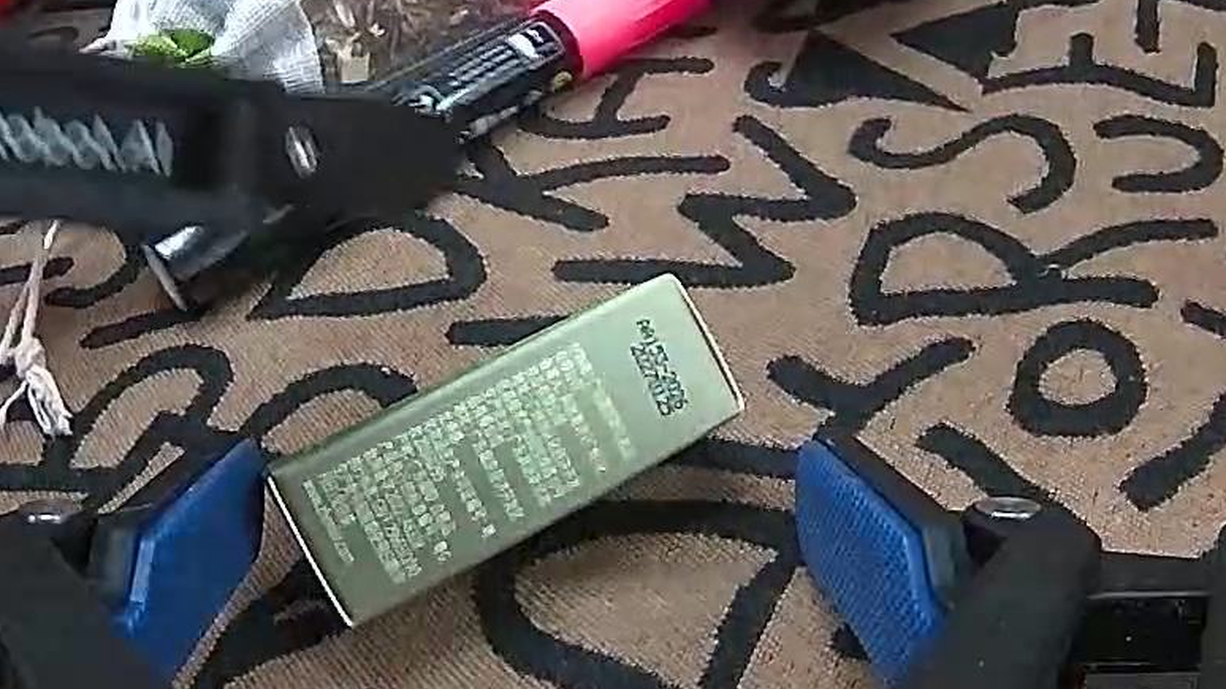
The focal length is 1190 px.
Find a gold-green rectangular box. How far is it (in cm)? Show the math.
Position in the image: (504, 442)
Opposite edges: (306, 552), (715, 347)
Size in pixels = √((715 - 306)² + (552 - 347)²) = 457 px
True size ≈ 5.3 cm
Distance = focal length × true size / size in pixels = 1190 × 5.3 / 457 = 13.8 cm
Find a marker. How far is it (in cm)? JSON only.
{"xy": [552, 46], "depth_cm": 24.7}
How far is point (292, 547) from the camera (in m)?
0.17
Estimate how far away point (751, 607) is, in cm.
15.0
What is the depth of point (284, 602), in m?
0.16
